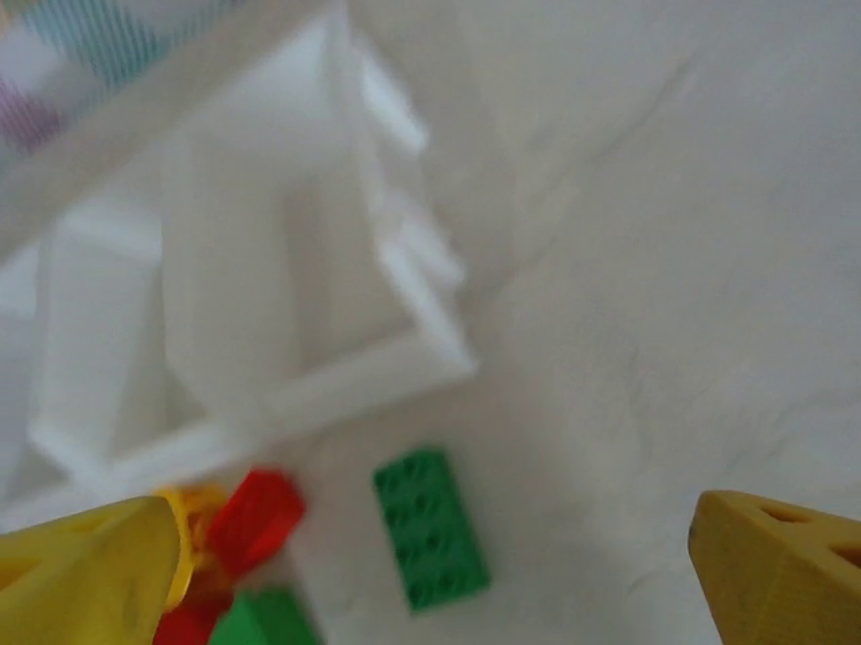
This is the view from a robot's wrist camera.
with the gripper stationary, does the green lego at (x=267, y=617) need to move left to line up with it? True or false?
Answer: False
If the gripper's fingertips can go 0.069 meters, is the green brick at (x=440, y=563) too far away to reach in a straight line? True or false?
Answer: True
